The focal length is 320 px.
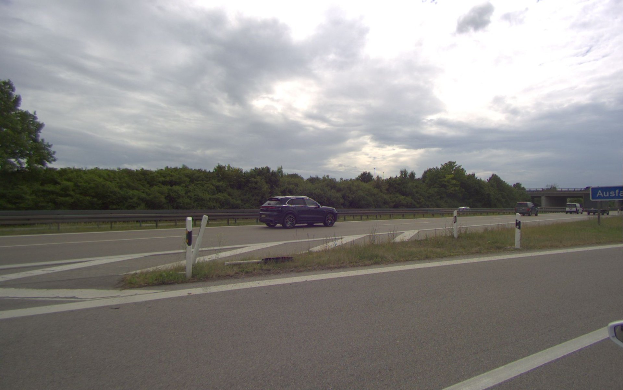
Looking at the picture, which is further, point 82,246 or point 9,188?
point 9,188

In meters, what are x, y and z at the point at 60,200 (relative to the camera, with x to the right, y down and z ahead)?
(-23.37, 0.29, 29.51)

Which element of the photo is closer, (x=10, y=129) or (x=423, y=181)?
(x=10, y=129)

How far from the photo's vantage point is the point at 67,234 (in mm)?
12153

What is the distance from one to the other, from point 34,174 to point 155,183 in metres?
10.4

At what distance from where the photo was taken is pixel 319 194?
48381 millimetres

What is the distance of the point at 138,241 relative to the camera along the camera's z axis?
1011cm

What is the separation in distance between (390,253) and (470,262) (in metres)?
1.81

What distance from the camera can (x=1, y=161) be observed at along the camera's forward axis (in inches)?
1051

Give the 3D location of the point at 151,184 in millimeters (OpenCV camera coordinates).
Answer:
(-18257, -1443, 35818)

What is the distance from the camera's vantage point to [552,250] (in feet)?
30.2

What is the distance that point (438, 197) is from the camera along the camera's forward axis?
2930 inches

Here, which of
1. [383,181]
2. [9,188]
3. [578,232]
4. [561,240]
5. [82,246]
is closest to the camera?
[82,246]

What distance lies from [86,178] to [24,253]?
27.8 metres

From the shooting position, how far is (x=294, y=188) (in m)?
50.7

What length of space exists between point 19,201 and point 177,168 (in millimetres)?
16054

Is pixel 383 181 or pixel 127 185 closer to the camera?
pixel 127 185

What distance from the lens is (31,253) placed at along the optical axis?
779cm

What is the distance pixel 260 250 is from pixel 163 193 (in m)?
29.1

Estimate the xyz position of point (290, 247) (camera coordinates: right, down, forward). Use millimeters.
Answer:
(-681, 1395, 9200)

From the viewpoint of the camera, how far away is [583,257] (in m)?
8.24

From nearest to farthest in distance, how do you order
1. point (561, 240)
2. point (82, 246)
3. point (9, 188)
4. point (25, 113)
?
point (82, 246) < point (561, 240) < point (9, 188) < point (25, 113)

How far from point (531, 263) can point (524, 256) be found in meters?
0.84
